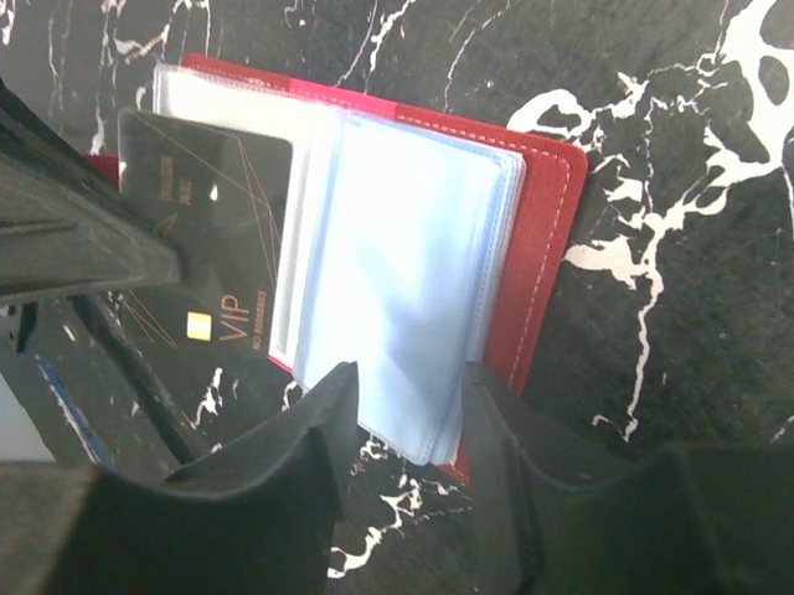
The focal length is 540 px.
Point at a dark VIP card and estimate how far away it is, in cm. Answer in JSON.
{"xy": [205, 172], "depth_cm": 17.9}
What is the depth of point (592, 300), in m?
0.138
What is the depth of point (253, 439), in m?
0.091
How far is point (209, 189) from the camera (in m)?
0.181
